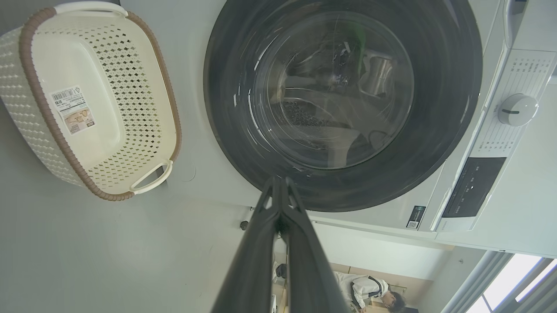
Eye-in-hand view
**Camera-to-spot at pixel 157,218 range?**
24.5 inches

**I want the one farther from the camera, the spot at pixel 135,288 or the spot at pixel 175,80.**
the spot at pixel 135,288

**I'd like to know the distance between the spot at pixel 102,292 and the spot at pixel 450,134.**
30.7 inches

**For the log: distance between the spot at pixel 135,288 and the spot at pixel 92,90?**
20.1 inches

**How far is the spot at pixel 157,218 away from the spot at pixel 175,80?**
16.2 inches

